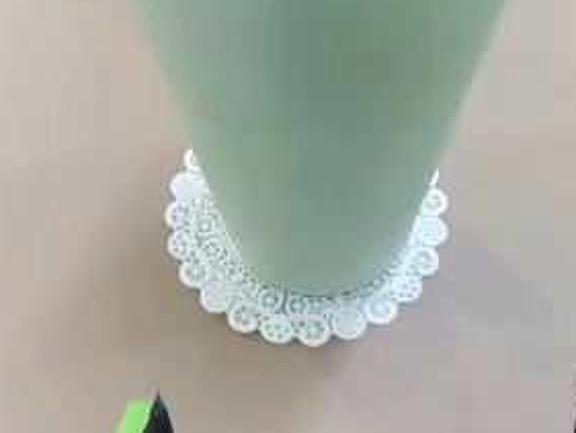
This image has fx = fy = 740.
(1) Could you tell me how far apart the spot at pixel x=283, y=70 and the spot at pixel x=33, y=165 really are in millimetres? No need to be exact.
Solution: Approx. 180 millimetres.
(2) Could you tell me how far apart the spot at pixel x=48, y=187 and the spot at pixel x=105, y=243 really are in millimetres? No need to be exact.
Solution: Approx. 34 millimetres.
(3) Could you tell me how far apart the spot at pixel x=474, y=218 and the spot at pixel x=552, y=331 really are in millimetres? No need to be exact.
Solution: Approx. 49 millimetres.
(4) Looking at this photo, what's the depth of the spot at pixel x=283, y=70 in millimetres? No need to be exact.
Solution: Approx. 122 millimetres.
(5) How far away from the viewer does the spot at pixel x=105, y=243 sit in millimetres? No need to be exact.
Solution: Approx. 258 millimetres.
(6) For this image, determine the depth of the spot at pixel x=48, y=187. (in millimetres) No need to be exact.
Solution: Approx. 268 millimetres.
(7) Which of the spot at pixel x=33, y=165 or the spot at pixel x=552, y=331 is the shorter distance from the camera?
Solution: The spot at pixel x=552, y=331.
